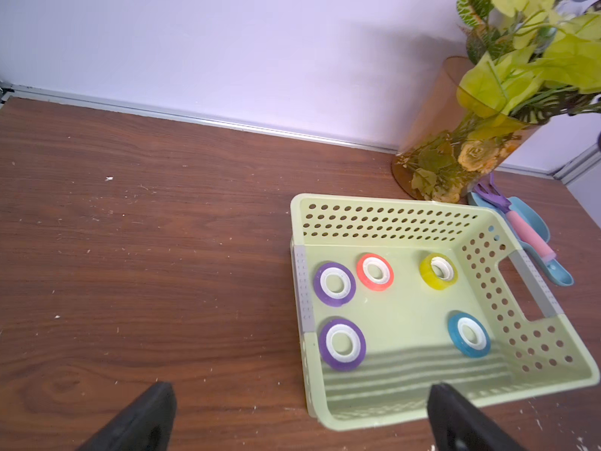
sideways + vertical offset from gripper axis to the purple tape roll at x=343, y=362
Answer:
right by 0.044 m, down by 0.147 m
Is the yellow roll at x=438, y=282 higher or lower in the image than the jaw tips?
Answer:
higher
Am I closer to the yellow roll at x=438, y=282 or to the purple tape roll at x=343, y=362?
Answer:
purple tape roll
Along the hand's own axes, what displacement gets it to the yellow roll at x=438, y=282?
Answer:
right by 0.190 m, down by 0.122 m, forward by 0.229 m
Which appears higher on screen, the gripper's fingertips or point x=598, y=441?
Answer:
the gripper's fingertips
